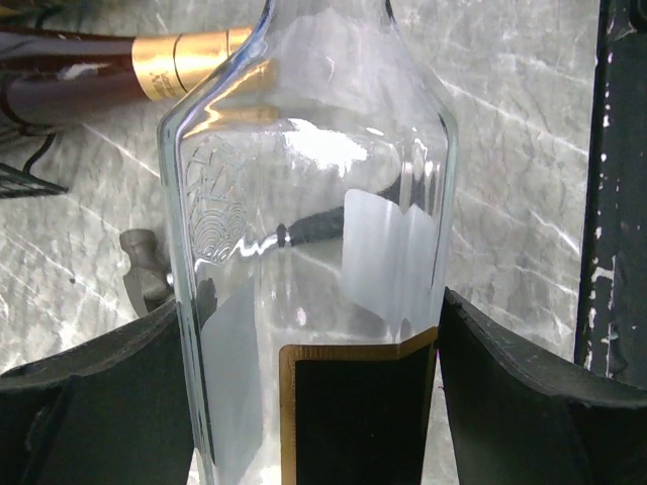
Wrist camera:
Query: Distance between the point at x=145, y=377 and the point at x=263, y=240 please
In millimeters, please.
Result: approximately 39 mm
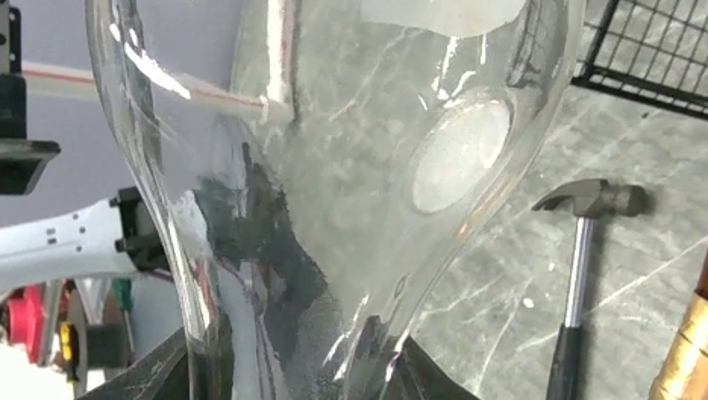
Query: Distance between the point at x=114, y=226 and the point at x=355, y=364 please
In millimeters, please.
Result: approximately 553 mm
